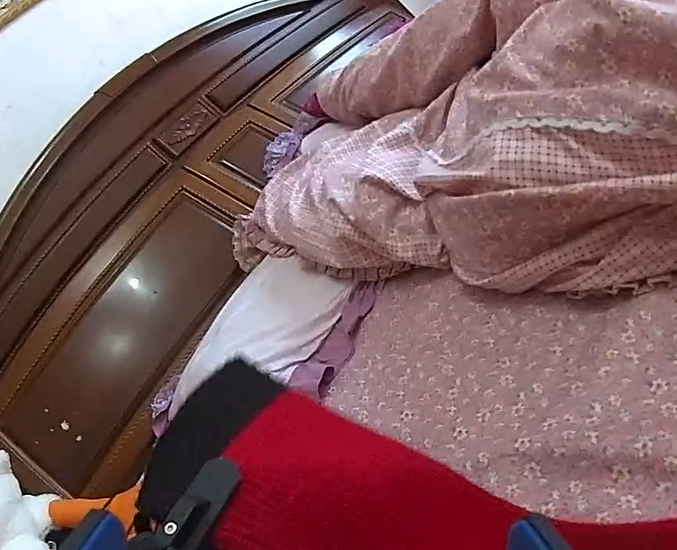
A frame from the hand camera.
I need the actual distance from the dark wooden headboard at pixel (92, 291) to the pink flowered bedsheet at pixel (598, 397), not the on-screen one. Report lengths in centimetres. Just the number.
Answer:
93.1
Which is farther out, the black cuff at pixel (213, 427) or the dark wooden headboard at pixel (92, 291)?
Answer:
dark wooden headboard
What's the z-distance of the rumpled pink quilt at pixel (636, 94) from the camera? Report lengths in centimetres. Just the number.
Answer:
24.4
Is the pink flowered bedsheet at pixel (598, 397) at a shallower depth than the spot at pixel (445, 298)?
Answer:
Yes
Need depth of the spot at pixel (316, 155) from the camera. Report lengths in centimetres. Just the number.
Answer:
77.7
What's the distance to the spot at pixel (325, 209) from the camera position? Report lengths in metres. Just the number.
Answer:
0.615
